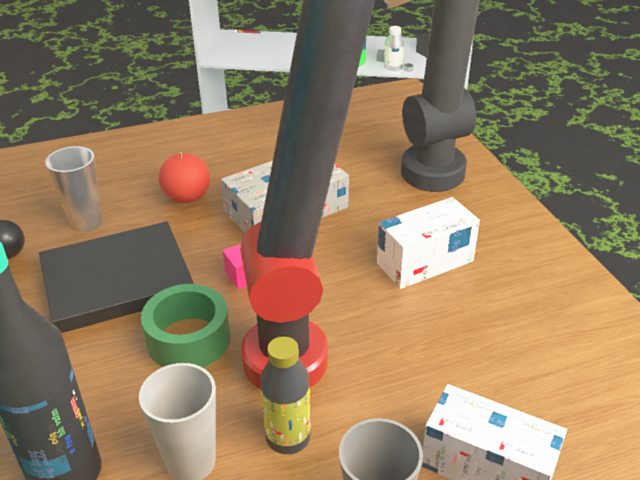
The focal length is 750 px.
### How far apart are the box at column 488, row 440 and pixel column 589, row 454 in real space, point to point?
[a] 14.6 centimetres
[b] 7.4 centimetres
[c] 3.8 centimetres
[a] 14.6 centimetres

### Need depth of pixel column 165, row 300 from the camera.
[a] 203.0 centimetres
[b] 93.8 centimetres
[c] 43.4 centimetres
[b] 93.8 centimetres

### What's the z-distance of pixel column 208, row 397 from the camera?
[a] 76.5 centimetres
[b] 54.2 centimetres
[a] 76.5 centimetres

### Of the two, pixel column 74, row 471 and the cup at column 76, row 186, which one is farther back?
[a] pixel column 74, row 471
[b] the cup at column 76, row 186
[b] the cup at column 76, row 186

